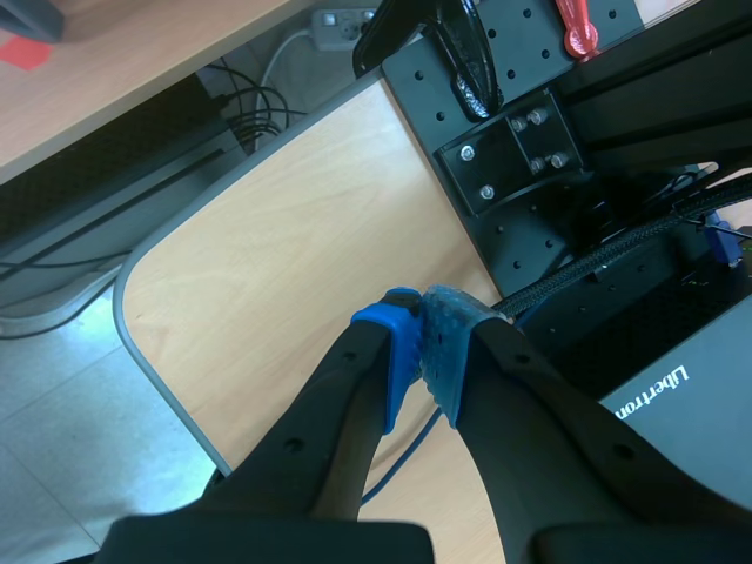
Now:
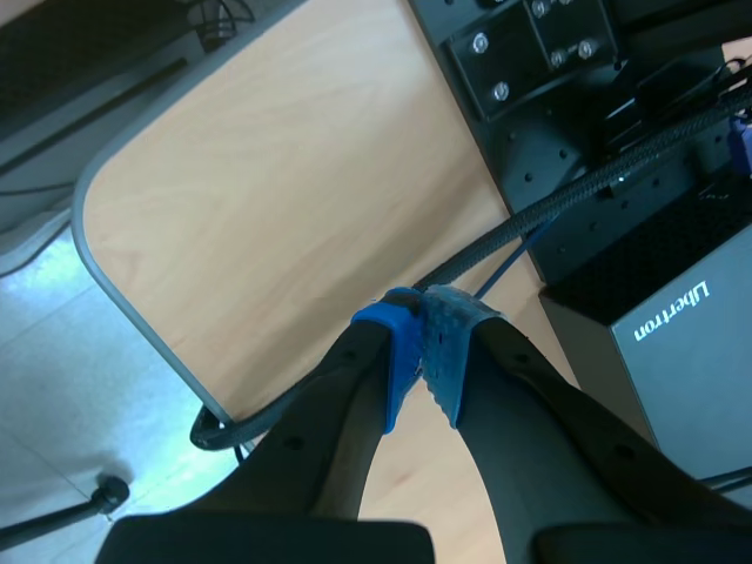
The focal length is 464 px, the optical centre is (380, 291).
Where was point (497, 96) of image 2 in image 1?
[484, 196]
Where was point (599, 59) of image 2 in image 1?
[571, 169]
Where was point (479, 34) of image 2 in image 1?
[467, 146]
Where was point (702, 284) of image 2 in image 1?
[680, 368]
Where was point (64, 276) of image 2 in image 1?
[102, 332]
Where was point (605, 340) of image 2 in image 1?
hidden
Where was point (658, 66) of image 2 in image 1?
[623, 175]
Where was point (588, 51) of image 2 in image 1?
[558, 162]
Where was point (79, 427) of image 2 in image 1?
[103, 478]
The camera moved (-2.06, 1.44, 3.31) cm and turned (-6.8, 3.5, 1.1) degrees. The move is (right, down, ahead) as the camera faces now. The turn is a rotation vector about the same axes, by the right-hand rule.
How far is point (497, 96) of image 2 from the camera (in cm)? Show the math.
In image 1: (484, 196)
Lens distortion: small
With the camera's turn undone = (484, 196) rotated by (6.8, -3.5, -1.1) degrees = (455, 137)
Disparity in x = 455 − 497 = -42 px
Pixels from centre = 455 − 380 = 75 px
Depth = (focal length × move right − pixels from centre × move ahead) / disparity = (464 × (-2.06) − 75 × 3.31) / (-42) = (-955.84 − 248.25) / (-42) = -1204.09 / (-42) = 28.7 cm
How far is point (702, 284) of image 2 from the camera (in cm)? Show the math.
In image 1: (680, 368)
Lens distortion: small
With the camera's turn undone = (680, 368) rotated by (6.8, -3.5, -1.1) degrees = (639, 305)
Disparity in x = 639 − 702 = -63 px
Pixels from centre = 639 − 380 = 259 px
Depth = (focal length × move right − pixels from centre × move ahead) / disparity = (464 × (-2.06) − 259 × 3.31) / (-63) = (-955.84 − 857.29) / (-63) = -1813.13 / (-63) = 28.8 cm
